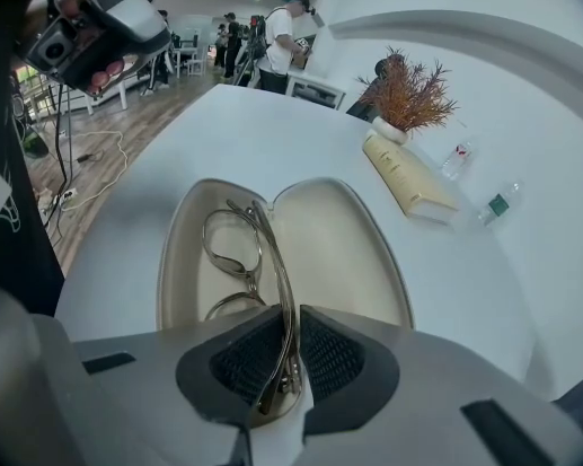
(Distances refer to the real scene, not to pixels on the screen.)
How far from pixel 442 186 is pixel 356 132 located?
297 millimetres

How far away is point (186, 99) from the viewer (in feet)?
6.196

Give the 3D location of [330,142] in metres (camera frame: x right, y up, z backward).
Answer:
(0.088, 0.199, -0.342)

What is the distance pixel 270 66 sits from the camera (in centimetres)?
115.7

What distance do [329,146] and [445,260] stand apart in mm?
306

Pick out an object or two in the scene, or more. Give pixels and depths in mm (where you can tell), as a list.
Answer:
- long tan box (411, 183): 246 mm
- beige glasses case (343, 251)
- thin metal glasses (232, 255)
- white table (268, 138): 279 mm

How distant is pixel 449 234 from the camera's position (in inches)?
10.64

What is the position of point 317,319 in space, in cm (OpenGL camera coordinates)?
(1.5, -5.0, -9.1)

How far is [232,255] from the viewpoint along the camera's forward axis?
0.443ft

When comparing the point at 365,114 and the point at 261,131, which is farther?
the point at 365,114

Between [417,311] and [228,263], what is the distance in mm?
202

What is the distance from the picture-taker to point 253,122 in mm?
306

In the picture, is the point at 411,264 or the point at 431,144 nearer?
the point at 411,264

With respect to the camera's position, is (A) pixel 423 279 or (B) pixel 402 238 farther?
(B) pixel 402 238

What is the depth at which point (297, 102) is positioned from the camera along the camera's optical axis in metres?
0.494

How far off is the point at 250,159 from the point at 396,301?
236mm

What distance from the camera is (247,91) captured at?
44.6 cm

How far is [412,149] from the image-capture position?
0.588m
